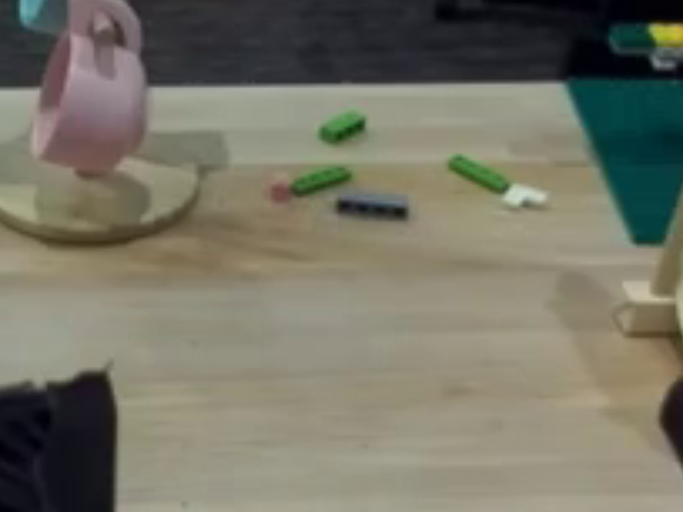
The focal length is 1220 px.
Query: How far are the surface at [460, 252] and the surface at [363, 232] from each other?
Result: 4.3 centimetres
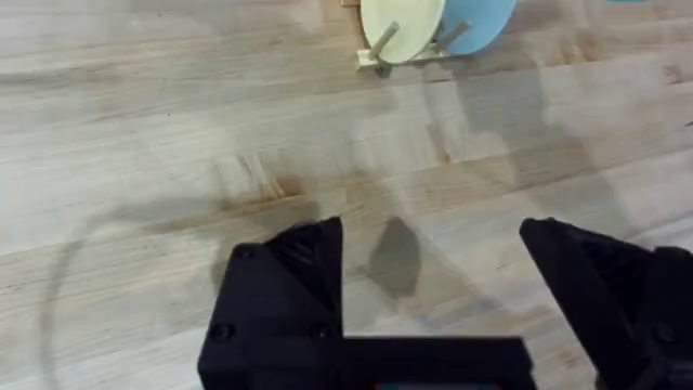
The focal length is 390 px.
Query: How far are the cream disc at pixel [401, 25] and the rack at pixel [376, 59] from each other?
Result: 4.4 centimetres
